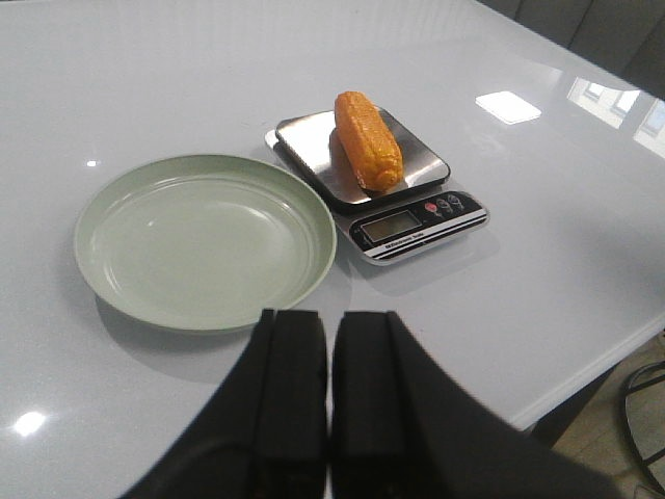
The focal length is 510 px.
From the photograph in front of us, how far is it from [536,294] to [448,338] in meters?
0.104

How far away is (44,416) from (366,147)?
0.302 m

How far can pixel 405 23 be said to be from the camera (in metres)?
0.872

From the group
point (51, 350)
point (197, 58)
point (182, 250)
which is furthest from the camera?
point (197, 58)

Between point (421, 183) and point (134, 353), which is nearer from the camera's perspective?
point (134, 353)

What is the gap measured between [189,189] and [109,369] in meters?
0.180

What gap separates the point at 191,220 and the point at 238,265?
65 millimetres

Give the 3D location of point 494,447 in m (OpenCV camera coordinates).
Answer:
(0.022, 0.030, 0.069)

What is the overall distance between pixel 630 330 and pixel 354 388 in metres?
0.425

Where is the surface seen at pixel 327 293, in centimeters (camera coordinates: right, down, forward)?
(-0.4, 5.4, 41.0)

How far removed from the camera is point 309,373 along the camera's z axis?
9.0 centimetres

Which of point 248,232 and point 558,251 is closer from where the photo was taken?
point 248,232

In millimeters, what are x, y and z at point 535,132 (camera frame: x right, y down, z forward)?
(259, -120, 657)

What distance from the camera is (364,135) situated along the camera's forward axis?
1.473ft

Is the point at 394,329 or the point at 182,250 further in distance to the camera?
the point at 182,250

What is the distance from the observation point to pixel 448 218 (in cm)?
46.6

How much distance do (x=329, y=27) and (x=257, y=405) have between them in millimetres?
804

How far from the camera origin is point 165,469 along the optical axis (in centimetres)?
6.7

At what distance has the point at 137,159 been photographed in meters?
0.499

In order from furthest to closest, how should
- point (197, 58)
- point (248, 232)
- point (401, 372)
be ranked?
1. point (197, 58)
2. point (248, 232)
3. point (401, 372)

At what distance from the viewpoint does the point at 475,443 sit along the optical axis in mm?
70

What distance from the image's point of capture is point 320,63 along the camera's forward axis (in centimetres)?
71.1

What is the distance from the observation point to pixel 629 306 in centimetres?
45.2
